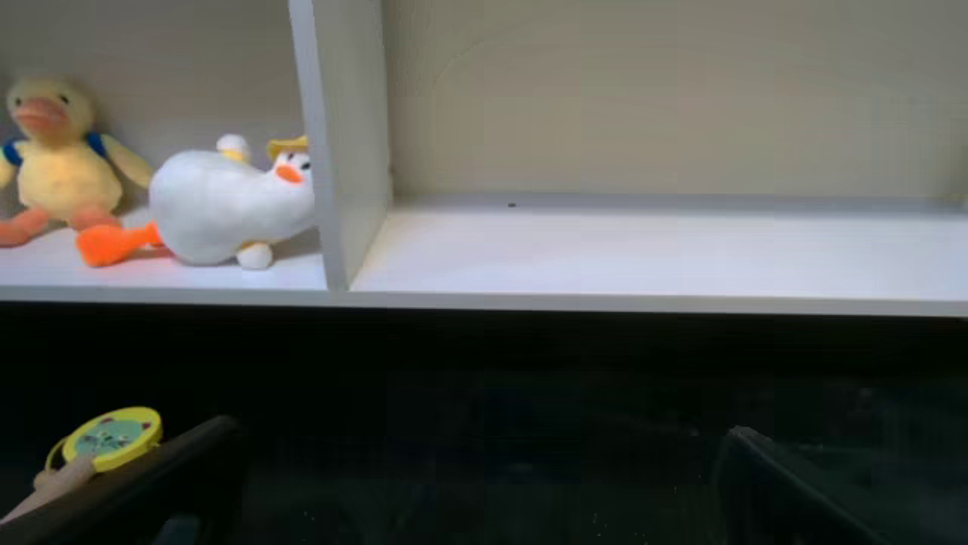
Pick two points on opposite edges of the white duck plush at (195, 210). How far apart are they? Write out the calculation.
True span ≈ 7.2 cm
Opposite edges: (195, 264), (197, 152)
Apparent span = √((197 − 195)² + (264 − 152)²) = 112 px
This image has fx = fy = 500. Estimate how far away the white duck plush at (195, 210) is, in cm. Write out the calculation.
Depth = focal length × true span ÷ apparent span = 500 × 7.2 ÷ 112 = 32.1 cm
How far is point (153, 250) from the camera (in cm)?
34.5
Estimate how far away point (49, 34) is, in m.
0.387
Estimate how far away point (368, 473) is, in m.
0.289
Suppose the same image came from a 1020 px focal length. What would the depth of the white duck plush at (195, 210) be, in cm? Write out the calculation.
Depth = focal length × true span ÷ apparent span = 1020 × 7.2 ÷ 112 = 65.6 cm
